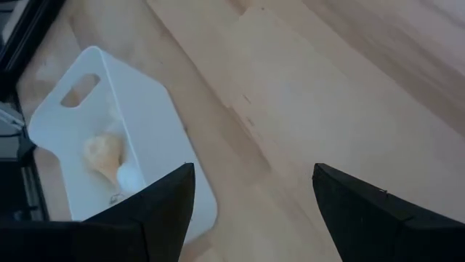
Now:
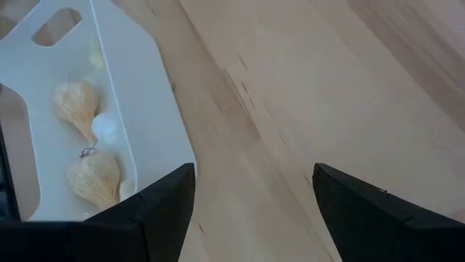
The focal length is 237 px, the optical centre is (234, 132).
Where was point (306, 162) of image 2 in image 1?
hidden
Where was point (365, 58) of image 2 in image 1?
[361, 82]
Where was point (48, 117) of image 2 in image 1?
[78, 170]
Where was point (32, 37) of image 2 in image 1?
[61, 102]
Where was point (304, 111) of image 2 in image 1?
[310, 139]
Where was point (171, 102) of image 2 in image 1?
[185, 144]
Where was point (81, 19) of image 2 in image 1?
[99, 80]
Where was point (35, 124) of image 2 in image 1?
[68, 177]
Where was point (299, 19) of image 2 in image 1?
[293, 53]
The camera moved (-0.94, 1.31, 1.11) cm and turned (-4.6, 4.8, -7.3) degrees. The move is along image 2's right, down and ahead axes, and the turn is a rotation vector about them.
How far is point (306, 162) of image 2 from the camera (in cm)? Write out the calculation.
In image 1: hidden, so can't triangulate
Depth ≈ 17.8 cm
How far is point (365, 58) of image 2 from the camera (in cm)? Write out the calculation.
In image 1: (361, 82)
Lens distortion: small
With the camera's turn undone = (361, 82) rotated by (4.6, -4.8, 7.3) degrees = (345, 79)
Shift in y = 79 − 58 = 21 px
Pixels from centre = 79 − 132 = -53 px
Depth = (focal length × move down − pixels from centre × move ahead) / shift = (237 × 1.31 − (-53) × 1.11) / 21 = (310.47 − (-58.83)) / 21 = 369.3 / 21 = 17.6 cm
